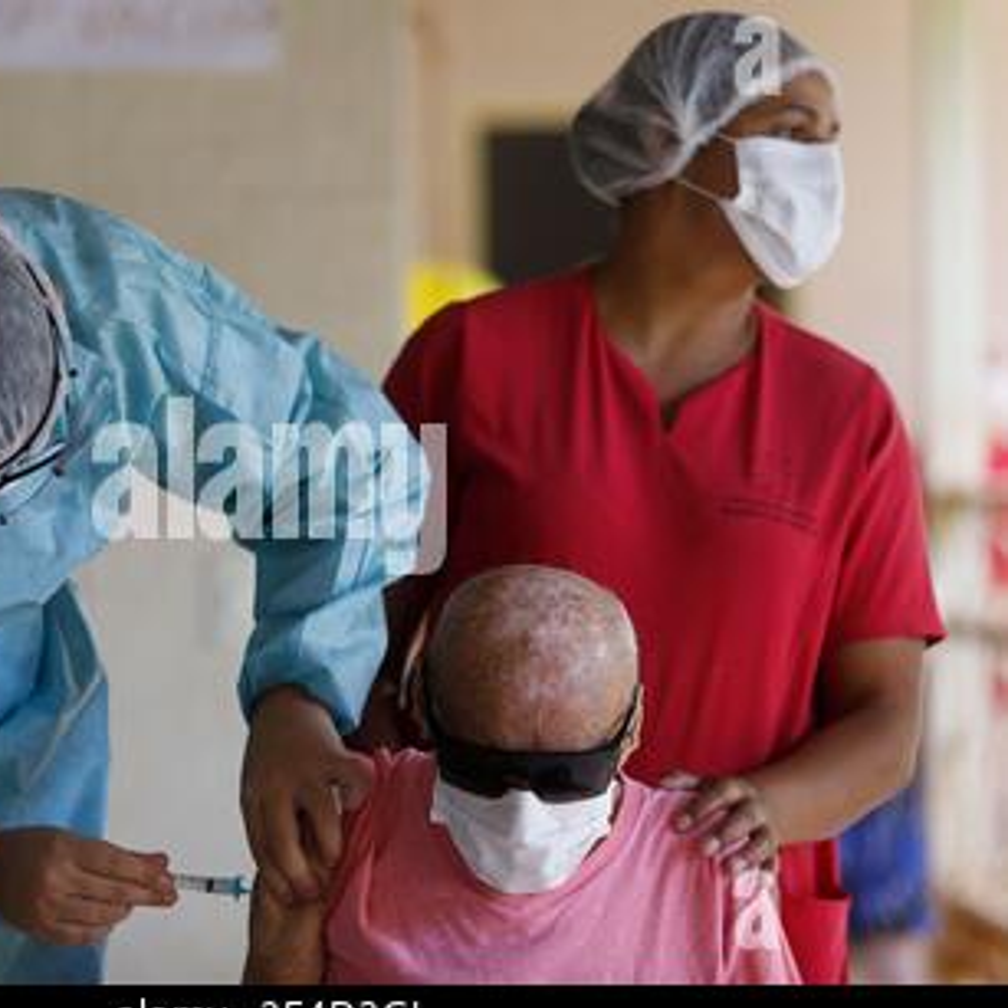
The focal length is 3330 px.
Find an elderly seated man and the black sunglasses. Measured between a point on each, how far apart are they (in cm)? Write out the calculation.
Elderly seated man: at (523, 825), depth ≈ 254.5 cm
Black sunglasses: at (530, 763), depth ≈ 252.0 cm
Gap in the image plane ≈ 5.0 cm
Depth gap = 254.5 − 252.0 = 2.5 cm
Distance = √(gap in the image plane² + depth gap²) = √(5.0² + 2.5²) = 5.6 cm
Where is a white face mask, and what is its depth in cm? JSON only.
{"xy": [523, 835], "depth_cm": 254.9}
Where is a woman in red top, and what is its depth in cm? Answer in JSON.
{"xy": [704, 464], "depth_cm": 281.4}
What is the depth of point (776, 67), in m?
2.83
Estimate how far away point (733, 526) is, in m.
2.79
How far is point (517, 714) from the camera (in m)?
2.53
